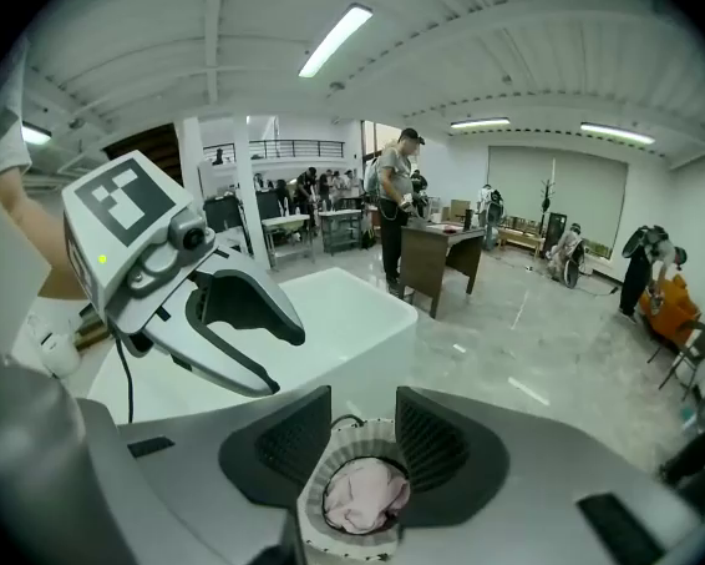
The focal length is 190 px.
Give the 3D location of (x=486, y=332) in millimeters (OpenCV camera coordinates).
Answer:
(1153, 418, 1357)

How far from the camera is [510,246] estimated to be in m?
3.941

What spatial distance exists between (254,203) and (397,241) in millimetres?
2247

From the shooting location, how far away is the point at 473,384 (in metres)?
0.945

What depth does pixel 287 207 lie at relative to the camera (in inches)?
123.65

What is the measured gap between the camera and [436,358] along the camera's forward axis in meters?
1.195

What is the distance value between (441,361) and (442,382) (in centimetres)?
18.5

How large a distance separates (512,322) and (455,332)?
66.2 cm

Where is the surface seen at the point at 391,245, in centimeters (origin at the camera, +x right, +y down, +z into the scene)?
(45.6, -44.1, 214.6)

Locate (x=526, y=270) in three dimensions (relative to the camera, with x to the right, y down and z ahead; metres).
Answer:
(3.027, -0.268, 2.539)

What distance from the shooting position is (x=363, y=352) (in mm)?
568

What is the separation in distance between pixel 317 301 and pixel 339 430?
2.667ft

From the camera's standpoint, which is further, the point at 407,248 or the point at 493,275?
the point at 493,275

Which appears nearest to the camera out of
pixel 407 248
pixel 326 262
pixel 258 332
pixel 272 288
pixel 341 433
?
pixel 272 288

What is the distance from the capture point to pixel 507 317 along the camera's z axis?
4.907 ft

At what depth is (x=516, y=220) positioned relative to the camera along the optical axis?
3.817m

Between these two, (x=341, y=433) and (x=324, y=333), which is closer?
(x=341, y=433)

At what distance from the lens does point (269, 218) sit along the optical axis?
312.6 cm

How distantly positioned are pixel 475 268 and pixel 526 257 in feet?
9.322

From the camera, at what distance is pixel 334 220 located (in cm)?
341.1

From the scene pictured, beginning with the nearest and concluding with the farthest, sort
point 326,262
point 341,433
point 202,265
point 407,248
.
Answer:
1. point 202,265
2. point 341,433
3. point 407,248
4. point 326,262

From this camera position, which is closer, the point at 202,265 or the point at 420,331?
the point at 202,265

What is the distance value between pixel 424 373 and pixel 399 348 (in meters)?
0.604
